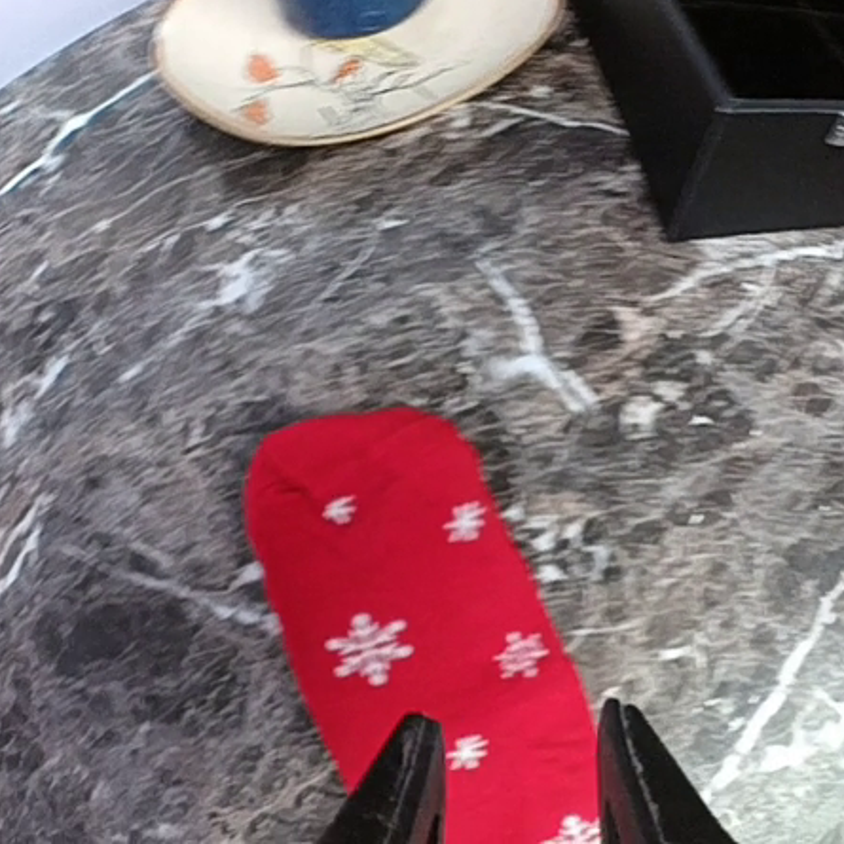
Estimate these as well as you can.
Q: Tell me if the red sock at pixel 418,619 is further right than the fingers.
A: No
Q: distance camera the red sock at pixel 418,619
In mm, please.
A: 188 mm
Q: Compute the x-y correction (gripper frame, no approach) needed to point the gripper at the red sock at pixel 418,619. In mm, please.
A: Left: 29 mm, down: 55 mm
